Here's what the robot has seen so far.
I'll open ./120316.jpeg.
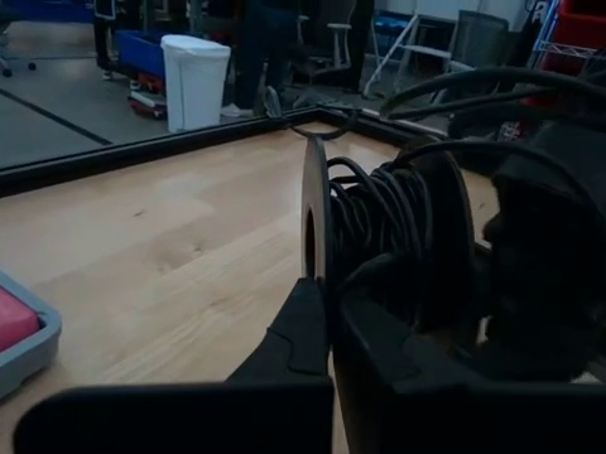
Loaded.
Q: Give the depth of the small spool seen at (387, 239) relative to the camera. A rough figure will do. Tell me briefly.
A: Close to 12 cm.
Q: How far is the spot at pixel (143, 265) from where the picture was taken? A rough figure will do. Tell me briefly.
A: 28 cm, roughly.
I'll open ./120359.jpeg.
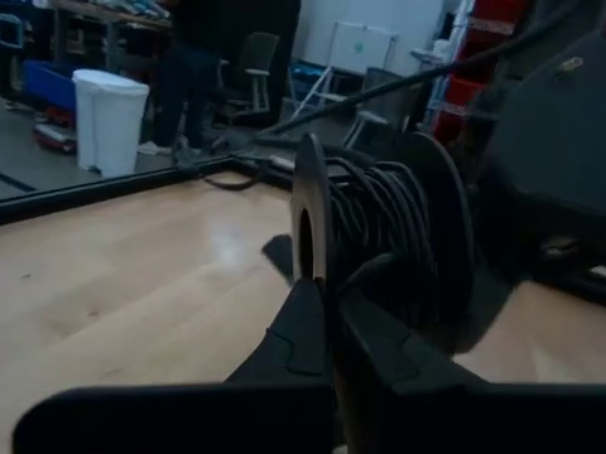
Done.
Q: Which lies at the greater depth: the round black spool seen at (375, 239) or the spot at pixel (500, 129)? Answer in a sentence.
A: That's the spot at pixel (500, 129).
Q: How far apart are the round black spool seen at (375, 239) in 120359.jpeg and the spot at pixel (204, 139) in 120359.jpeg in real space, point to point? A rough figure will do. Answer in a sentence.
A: That's roughly 375 cm.
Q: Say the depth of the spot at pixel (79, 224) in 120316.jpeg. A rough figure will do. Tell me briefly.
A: Around 31 cm.
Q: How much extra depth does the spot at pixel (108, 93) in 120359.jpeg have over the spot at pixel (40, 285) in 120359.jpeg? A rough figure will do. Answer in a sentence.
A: The spot at pixel (108, 93) in 120359.jpeg sits 223 cm further back.
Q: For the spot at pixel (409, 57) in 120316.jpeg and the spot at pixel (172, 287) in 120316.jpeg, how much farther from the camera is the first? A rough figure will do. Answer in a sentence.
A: The gap is 465 cm.
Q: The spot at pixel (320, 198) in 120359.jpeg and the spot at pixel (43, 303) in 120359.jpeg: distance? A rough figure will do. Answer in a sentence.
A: I'd say 28 cm.
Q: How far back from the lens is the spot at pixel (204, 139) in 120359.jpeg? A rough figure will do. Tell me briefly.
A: About 366 cm.
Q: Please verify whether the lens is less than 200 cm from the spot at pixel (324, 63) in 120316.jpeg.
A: no
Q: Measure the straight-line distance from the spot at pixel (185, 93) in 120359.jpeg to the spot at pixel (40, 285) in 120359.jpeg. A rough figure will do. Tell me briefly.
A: approx 338 cm
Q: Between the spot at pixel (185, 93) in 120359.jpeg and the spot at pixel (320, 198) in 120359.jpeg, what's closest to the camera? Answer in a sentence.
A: The spot at pixel (320, 198) in 120359.jpeg is in front.
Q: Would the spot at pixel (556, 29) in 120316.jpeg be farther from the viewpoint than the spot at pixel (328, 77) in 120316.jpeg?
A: no
